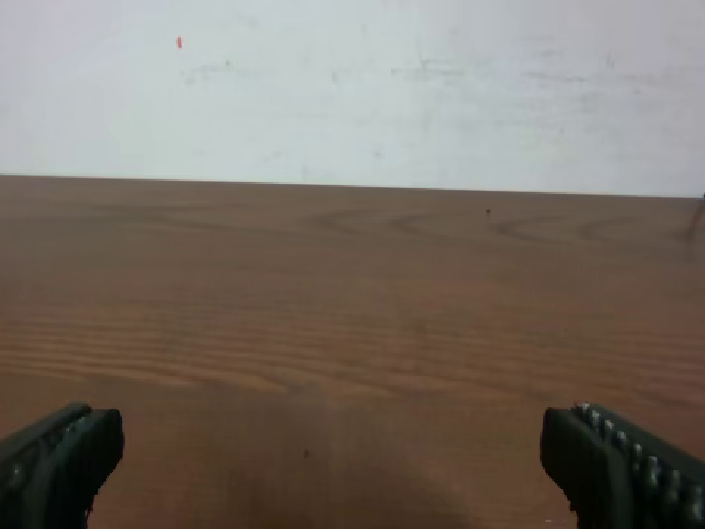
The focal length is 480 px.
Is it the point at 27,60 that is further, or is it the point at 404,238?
the point at 27,60

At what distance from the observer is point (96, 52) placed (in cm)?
53.5

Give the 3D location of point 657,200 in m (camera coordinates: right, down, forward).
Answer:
(0.383, -0.080, 0.609)

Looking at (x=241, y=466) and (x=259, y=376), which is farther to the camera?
(x=259, y=376)

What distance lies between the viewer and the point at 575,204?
0.588m

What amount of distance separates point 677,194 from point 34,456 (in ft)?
2.371

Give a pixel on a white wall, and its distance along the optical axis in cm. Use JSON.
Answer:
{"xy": [332, 74], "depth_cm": 54.6}

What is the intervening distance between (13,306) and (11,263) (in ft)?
0.253

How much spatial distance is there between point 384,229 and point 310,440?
278 mm

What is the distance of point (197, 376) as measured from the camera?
32.8cm

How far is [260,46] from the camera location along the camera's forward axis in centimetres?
53.1

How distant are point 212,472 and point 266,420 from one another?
1.79 inches

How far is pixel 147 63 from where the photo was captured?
21.35 inches

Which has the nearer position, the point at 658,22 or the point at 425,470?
the point at 425,470

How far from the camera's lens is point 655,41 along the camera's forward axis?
526 millimetres

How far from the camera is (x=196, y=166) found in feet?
1.985

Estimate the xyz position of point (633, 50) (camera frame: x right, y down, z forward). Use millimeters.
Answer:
(309, -235, 530)

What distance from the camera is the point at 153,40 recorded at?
0.530m
